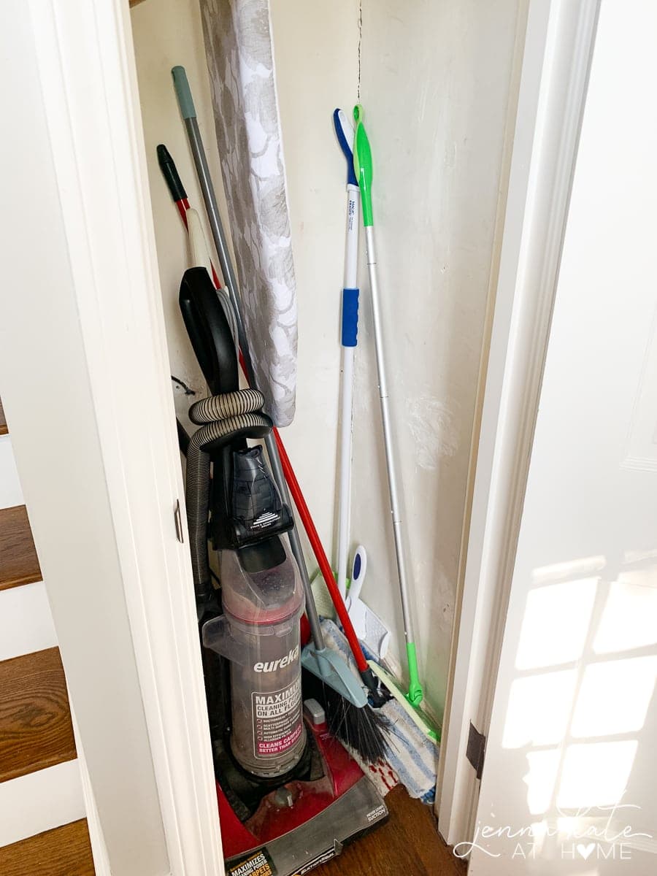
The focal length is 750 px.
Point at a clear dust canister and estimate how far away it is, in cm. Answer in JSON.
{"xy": [262, 655], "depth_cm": 124.3}
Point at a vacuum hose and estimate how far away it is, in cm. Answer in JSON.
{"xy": [198, 466], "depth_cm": 115.4}
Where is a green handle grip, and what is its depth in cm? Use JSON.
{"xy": [363, 166], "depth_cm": 128.2}
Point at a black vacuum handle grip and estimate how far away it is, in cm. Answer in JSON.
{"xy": [209, 331], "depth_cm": 112.9}
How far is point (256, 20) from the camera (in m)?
0.915
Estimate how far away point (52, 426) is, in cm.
79.1
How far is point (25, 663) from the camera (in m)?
1.066
